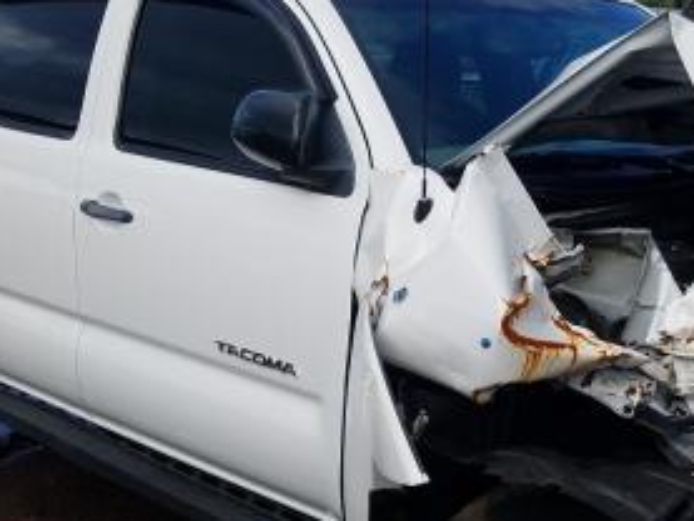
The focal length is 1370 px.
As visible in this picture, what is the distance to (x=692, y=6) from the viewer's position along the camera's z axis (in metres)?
3.29

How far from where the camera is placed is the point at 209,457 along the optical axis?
3.80 m

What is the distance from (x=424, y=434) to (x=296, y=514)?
0.71m

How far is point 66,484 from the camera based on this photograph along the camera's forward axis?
5.64m

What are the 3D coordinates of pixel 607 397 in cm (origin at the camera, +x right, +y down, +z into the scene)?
(52, 27, 272)

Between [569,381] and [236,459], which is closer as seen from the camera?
[569,381]

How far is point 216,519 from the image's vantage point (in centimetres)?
362

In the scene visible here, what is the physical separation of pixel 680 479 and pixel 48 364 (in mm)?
2416

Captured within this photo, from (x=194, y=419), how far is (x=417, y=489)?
842 mm

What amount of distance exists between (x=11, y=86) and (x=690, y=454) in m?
2.90

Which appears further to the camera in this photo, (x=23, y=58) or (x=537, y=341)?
(x=23, y=58)

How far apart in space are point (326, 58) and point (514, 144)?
594mm

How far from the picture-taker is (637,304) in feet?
9.51

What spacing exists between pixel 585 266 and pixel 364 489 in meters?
0.75

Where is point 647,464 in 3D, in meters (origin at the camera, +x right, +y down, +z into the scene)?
(0.60, 0.41, 2.69)

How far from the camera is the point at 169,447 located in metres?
3.97

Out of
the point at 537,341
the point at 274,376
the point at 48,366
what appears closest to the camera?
the point at 537,341

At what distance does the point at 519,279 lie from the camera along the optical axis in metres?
2.75

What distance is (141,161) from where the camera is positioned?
398cm

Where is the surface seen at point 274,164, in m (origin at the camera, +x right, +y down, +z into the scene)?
(-0.17, -0.23, 3.33)

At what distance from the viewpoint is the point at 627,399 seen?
106 inches

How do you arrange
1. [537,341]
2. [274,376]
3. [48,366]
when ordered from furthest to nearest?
1. [48,366]
2. [274,376]
3. [537,341]

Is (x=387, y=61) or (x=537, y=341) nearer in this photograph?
(x=537, y=341)
